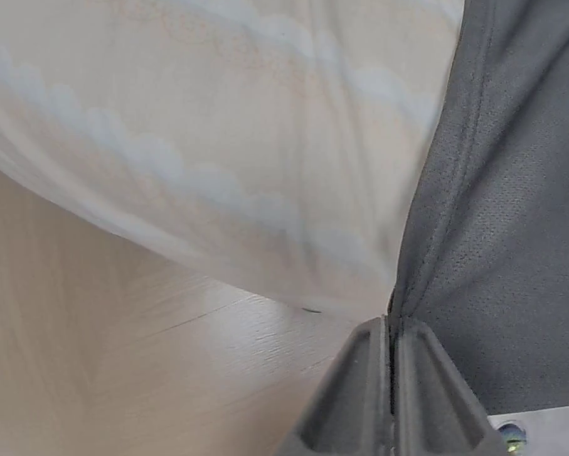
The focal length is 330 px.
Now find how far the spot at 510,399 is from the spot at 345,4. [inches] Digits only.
8.4
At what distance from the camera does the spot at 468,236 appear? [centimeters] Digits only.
12.3
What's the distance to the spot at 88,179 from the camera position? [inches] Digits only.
6.5
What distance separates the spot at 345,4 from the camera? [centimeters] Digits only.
13.6
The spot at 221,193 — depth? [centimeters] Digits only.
13.4
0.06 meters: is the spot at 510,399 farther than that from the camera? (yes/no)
Yes.
